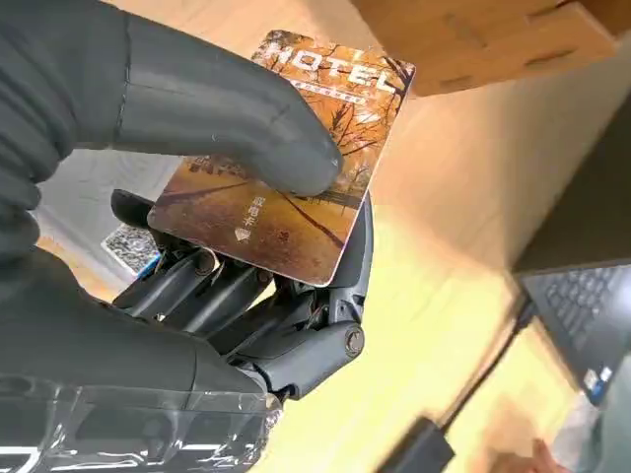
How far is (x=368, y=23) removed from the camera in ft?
0.960

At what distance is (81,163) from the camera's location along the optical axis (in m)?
0.239

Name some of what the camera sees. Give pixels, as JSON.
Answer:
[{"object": "card", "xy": [306, 225]}]

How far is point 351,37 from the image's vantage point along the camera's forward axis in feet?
0.959

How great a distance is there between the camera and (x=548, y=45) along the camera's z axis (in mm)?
217

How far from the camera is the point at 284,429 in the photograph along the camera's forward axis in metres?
0.275

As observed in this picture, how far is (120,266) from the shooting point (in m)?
0.253

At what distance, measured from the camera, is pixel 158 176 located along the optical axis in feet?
0.846
